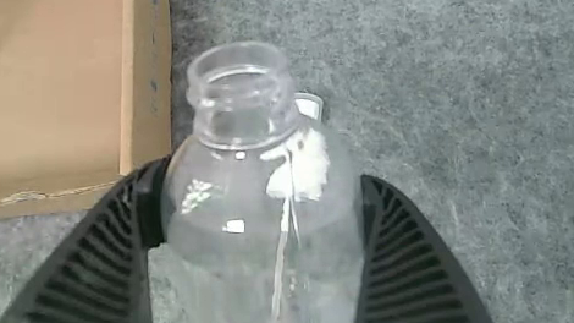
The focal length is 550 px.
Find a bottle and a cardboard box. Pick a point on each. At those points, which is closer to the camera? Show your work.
Bottle: at (263, 196), depth ≈ 11.7 cm
Cardboard box: at (67, 110), depth ≈ 29.1 cm
Comparison: 11.7 < 29.1
Closer: bottle
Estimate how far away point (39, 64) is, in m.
0.303
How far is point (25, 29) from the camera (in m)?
0.312
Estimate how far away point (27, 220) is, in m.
0.278
